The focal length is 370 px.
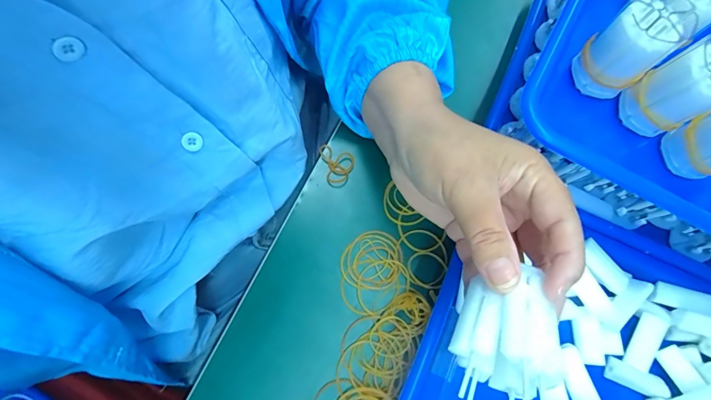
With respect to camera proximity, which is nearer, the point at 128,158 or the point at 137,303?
the point at 128,158

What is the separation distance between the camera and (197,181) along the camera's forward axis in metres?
0.25

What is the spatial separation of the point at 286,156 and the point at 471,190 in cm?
16.3

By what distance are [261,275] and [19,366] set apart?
0.532 feet

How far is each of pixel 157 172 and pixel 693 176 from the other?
1.165 feet

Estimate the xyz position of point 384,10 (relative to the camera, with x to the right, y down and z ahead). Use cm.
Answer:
(2.2, -13.9, 27.7)

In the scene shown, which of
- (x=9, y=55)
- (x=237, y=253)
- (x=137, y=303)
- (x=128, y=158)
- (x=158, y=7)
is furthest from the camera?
(x=237, y=253)

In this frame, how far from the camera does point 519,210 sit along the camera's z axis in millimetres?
214

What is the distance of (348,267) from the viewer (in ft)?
0.99

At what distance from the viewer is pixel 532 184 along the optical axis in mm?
200

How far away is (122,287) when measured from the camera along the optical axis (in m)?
0.27

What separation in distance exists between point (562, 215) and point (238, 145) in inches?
8.10

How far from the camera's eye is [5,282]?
0.582 ft

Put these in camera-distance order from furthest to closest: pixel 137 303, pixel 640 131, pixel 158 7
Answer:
pixel 137 303
pixel 640 131
pixel 158 7

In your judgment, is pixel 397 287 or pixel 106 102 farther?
pixel 397 287

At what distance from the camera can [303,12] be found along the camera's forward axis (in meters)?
0.33

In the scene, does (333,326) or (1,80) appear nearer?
(1,80)

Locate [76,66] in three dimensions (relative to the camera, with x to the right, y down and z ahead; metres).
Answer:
(-0.133, -0.063, 0.185)

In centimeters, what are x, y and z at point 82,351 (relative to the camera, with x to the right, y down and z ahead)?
(-17.1, 9.5, 23.7)

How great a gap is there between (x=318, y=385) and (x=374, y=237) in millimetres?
122

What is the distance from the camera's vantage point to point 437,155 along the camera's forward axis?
20.9 cm

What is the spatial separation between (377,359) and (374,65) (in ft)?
0.72

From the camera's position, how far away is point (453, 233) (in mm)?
251
